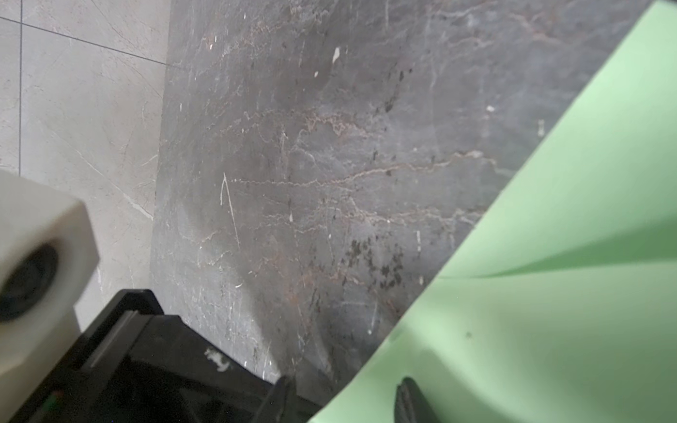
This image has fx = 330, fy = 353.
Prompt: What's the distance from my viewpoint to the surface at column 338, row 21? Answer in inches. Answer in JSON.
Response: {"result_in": 5.6}

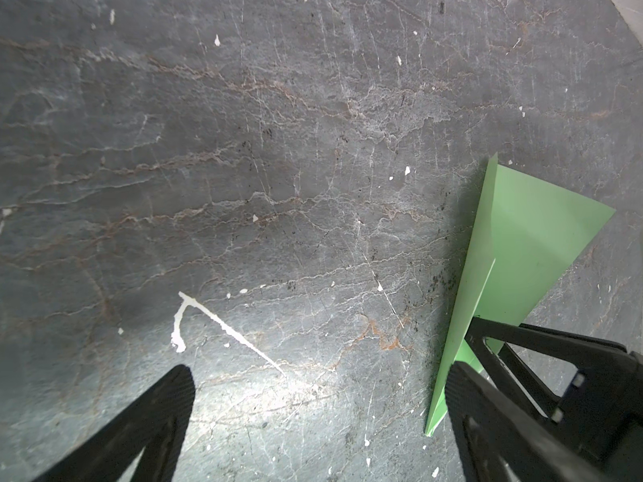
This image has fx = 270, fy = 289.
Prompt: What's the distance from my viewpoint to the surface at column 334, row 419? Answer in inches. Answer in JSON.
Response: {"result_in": 6.6}

